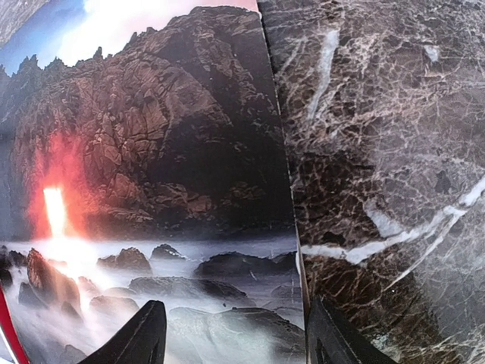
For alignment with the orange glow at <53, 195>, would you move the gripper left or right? left
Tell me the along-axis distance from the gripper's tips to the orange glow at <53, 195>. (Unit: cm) 5.8 cm
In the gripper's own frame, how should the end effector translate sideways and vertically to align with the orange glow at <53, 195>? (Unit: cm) left: 11.6 cm, up: 2.1 cm
